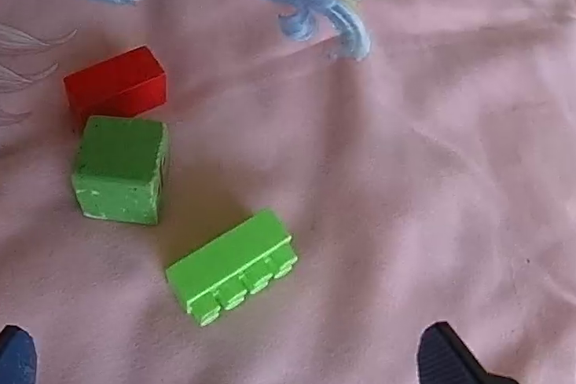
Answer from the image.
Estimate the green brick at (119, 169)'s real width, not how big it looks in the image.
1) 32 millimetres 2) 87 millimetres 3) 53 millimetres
1) 32 millimetres
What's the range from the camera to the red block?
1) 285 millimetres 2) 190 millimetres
2) 190 millimetres
